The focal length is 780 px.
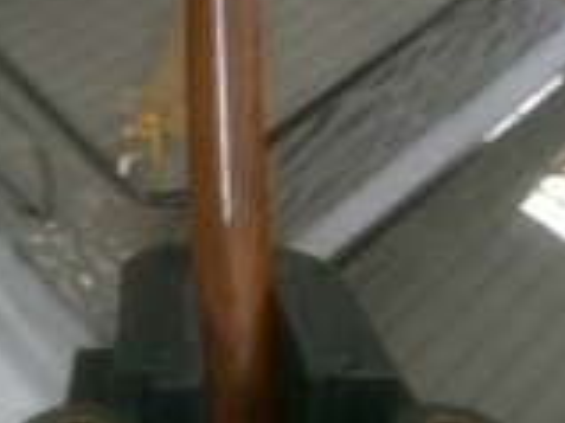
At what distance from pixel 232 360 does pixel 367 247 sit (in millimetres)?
72

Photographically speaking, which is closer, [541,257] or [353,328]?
[353,328]

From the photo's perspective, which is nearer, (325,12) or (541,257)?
(541,257)

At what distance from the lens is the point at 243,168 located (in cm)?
9.8

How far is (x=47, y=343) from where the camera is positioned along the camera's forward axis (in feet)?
0.68

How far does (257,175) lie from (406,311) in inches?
6.02

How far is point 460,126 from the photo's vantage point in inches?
11.68

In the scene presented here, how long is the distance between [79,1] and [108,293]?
14.6 centimetres

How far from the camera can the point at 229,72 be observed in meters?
0.10

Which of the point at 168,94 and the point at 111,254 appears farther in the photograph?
the point at 168,94

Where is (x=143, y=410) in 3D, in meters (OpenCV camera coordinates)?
(-0.013, 0.018, 0.070)

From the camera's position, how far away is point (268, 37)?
0.979ft

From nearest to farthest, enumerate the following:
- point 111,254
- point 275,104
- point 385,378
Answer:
1. point 385,378
2. point 111,254
3. point 275,104

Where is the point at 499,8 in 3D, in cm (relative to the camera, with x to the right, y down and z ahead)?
(6.3, -6.0, 24.6)

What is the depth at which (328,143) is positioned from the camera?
0.669 feet

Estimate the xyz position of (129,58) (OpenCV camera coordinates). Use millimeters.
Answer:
(-55, -55, 276)

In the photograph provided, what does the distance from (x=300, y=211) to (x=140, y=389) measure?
16.1 cm

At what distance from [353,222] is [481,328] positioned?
51 mm

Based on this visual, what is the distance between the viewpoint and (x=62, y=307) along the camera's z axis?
0.21 m

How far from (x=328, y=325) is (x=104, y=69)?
20.8cm

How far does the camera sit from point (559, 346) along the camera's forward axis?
25.0cm

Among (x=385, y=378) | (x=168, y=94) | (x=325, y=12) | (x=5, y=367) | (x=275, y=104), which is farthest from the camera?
(x=325, y=12)

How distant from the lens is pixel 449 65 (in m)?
0.25
